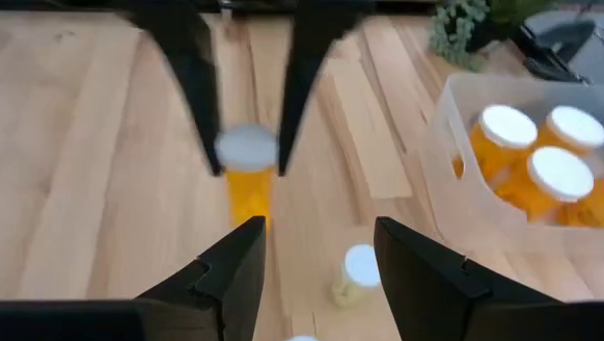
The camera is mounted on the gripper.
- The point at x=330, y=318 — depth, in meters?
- 0.242 m.
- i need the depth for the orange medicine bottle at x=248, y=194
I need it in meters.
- 0.159 m.
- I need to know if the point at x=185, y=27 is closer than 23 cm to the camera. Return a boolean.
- True
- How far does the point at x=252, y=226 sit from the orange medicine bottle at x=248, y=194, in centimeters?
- 6.4 cm.
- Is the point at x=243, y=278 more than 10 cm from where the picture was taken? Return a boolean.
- False
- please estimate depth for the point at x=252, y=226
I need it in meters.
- 0.096 m.
